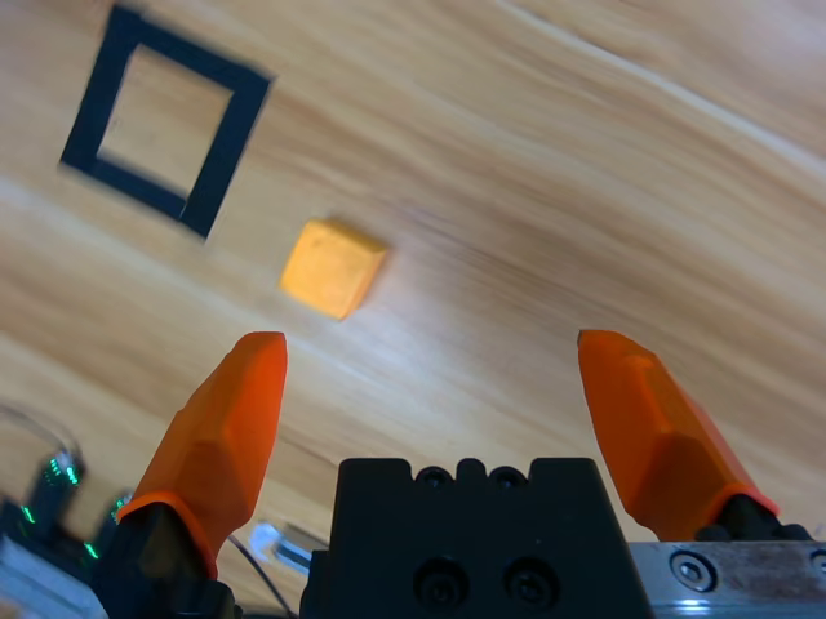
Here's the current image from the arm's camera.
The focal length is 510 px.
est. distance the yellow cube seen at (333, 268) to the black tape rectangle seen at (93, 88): 7 inches
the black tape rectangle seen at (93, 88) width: 4 inches
